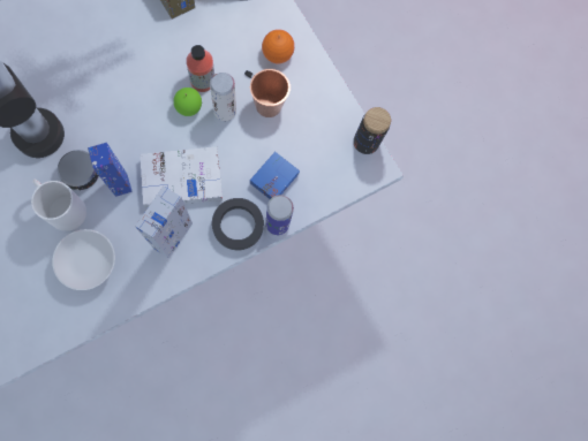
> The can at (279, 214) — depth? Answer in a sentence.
Its depth is about 1.09 m.
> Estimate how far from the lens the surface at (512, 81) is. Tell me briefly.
2.10 m, roughly.
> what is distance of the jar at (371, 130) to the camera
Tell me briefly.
Roughly 1.16 m.
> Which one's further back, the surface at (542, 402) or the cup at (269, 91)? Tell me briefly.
the surface at (542, 402)
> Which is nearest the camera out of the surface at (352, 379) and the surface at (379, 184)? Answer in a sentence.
That would be the surface at (379, 184).
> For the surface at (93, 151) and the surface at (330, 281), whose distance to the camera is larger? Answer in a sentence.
The surface at (330, 281) is further away.
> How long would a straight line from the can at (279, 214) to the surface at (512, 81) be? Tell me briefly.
About 1.41 m.
